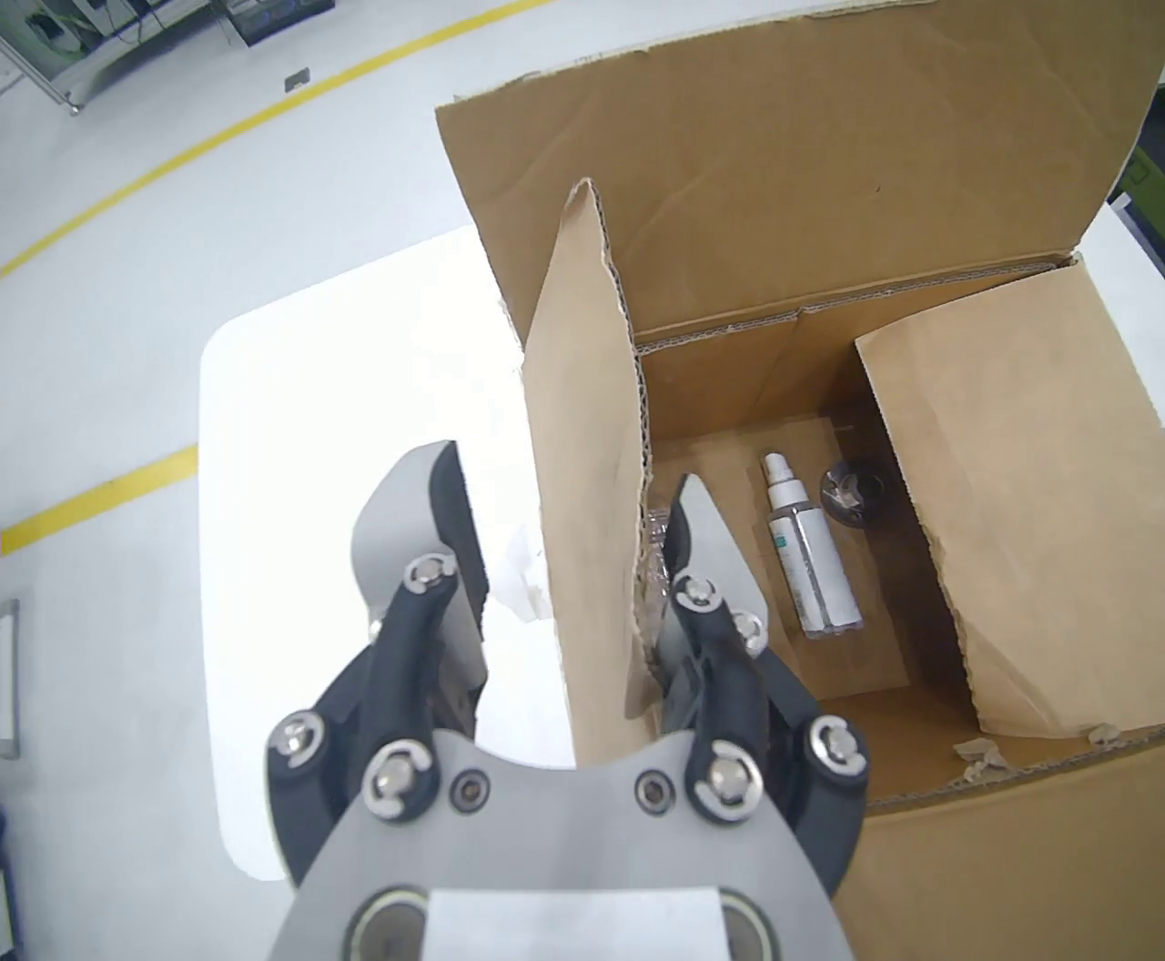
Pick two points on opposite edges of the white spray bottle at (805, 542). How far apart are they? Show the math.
Real span ≈ 3.8 cm
Edges: (777, 552), (831, 534)
Span in pixels = sqrt((831 - 777)^2 + (552 - 534)^2) = 57 px
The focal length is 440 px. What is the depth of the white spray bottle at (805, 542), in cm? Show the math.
Depth = focal length * real span / span in pixels = 440 * 3.8 / 57 = 29.3 cm
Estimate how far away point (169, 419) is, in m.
1.272
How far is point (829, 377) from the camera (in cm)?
29.2
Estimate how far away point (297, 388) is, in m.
0.460
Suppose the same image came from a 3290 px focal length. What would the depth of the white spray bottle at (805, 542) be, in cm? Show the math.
Depth = focal length * real span / span in pixels = 3290 * 3.8 / 57 = 219.3 cm
